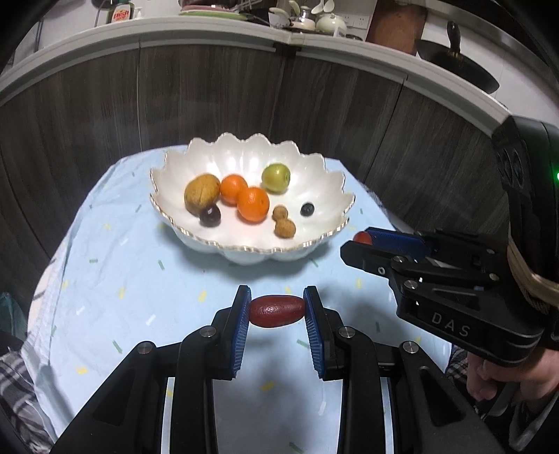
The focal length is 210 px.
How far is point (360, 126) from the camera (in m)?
0.46
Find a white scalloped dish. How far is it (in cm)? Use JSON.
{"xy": [239, 160], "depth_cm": 37.6}
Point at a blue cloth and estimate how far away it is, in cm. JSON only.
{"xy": [125, 283], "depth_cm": 19.9}
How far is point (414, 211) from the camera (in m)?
0.44
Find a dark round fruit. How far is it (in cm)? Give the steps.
Position in the image: (210, 216)
Edges: (201, 223), (220, 211)
Size in the image = √((220 − 201)² + (223 − 211)²) = 22 px
Physical size ≈ 2.9 cm
Distance = focal length × physical size / size in the image = 210 × 2.9 / 22 = 27.7 cm
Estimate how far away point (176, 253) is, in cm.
24.5
